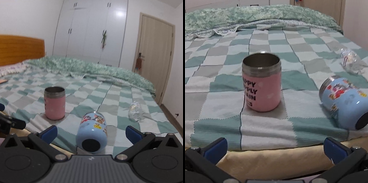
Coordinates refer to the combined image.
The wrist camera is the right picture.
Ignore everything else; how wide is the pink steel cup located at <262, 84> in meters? 0.075 metres
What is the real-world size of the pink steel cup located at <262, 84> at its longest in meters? 0.131 metres
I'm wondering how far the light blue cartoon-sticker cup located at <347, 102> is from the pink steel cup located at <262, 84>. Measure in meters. 0.161 metres
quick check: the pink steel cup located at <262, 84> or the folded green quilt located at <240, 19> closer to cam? The pink steel cup
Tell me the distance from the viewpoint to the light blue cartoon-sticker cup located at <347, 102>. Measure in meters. 0.253 metres
